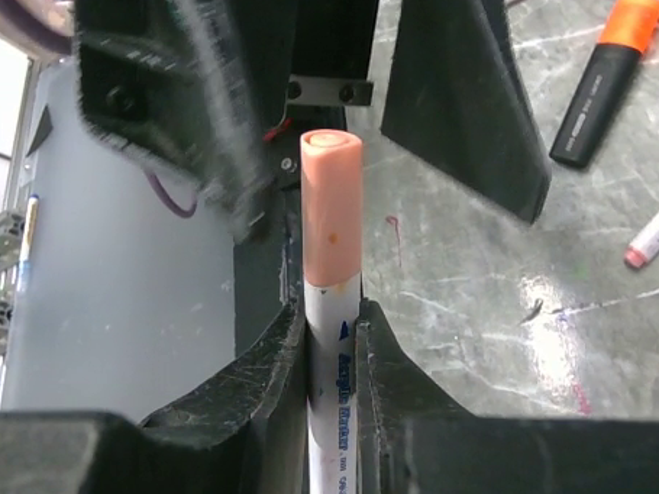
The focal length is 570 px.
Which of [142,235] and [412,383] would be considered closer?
[412,383]

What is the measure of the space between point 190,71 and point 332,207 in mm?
44

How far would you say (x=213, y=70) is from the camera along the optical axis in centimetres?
11.4

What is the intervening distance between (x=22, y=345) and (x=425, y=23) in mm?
660

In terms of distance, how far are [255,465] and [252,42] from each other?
133 millimetres

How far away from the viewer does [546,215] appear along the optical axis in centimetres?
33.5

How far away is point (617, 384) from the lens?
0.939 feet

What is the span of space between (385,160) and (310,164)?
0.309m

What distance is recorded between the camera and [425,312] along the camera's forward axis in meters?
0.367

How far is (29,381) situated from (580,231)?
23.29 inches

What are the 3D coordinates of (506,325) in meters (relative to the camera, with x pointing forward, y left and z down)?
(0.331, -0.104, 0.046)

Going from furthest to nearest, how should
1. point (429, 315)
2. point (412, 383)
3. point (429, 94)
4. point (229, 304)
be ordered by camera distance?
1. point (229, 304)
2. point (429, 315)
3. point (429, 94)
4. point (412, 383)

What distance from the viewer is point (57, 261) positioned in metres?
0.675

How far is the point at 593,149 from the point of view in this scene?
1.057ft

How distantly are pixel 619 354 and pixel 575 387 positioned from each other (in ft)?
0.094

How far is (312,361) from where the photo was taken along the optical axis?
5.47 inches

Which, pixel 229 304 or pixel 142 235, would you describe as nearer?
pixel 229 304

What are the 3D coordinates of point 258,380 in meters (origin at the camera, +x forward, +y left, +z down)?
(0.092, 0.011, 0.021)

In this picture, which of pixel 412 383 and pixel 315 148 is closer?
pixel 412 383

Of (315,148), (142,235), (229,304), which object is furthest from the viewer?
(142,235)

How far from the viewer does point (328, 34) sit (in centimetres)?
19.3

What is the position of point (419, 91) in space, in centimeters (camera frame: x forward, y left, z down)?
(17.0, -2.7, -4.7)

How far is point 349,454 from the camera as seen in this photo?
0.153 meters
